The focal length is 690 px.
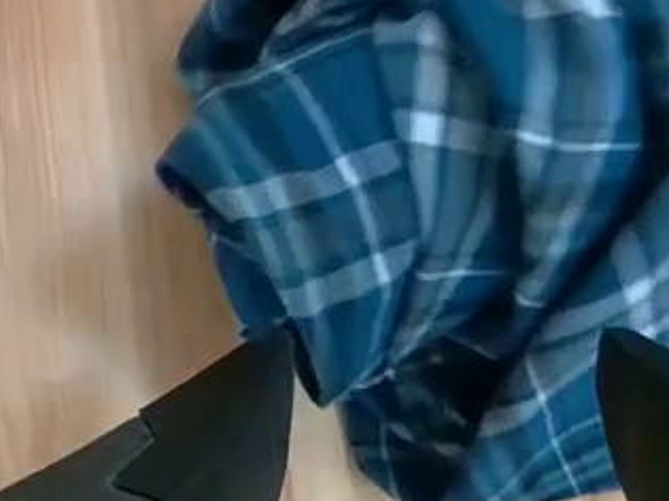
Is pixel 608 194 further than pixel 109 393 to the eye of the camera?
No

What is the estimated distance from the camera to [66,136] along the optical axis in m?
0.177

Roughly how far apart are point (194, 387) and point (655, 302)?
0.103 meters

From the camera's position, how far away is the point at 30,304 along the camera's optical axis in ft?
0.545

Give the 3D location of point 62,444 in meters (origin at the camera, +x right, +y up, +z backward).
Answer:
(-0.063, -0.045, -0.164)

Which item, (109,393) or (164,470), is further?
(109,393)

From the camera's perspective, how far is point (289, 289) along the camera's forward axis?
0.134 metres

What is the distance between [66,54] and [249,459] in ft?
0.454

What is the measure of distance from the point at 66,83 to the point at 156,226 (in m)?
0.043

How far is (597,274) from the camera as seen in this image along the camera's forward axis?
5.52 inches

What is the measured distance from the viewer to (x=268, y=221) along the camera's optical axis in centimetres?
13.2

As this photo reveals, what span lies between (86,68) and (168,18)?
2.9 cm

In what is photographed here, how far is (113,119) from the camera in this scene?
0.601 feet

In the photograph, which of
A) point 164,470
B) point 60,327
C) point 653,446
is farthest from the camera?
point 60,327

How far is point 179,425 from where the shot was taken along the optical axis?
0.073 meters

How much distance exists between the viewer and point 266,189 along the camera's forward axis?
0.131 meters

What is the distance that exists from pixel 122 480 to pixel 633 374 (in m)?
0.064

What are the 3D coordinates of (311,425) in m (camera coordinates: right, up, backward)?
(-0.006, -0.049, -0.193)

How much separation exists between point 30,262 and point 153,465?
0.118 meters

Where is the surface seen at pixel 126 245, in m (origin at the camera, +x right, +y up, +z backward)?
(-0.053, 0.001, -0.179)

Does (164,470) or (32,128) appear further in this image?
(32,128)

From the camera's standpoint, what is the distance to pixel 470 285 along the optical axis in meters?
0.141

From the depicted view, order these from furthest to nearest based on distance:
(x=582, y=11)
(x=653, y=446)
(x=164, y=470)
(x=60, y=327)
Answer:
(x=60, y=327)
(x=582, y=11)
(x=653, y=446)
(x=164, y=470)
